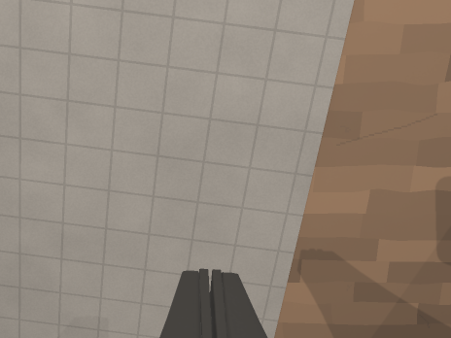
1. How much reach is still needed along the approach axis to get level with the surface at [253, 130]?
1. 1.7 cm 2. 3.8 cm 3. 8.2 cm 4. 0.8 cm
3. 8.2 cm
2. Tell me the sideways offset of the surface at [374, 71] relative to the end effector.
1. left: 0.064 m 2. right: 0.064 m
2. right: 0.064 m
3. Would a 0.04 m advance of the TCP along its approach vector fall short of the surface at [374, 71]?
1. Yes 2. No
1. Yes
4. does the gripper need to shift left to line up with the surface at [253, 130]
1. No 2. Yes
1. No
